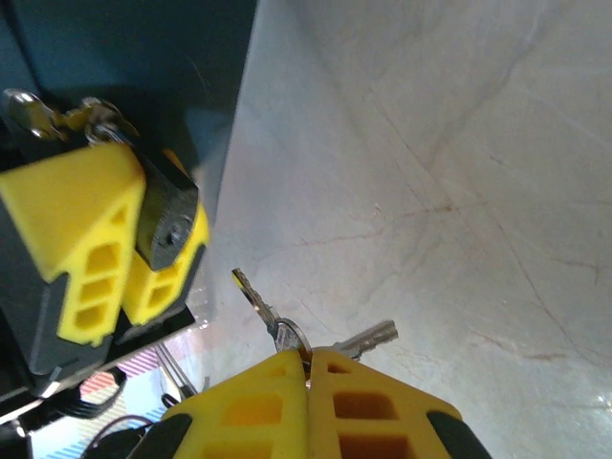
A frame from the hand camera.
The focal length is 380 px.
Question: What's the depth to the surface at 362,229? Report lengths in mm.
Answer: 170 mm.

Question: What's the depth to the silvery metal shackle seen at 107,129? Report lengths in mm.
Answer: 116 mm.

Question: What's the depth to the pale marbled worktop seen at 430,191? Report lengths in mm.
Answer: 136 mm.

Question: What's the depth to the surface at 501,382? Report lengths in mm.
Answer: 125 mm.

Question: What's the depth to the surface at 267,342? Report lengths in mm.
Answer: 283 mm.

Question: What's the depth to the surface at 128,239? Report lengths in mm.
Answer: 110 mm.

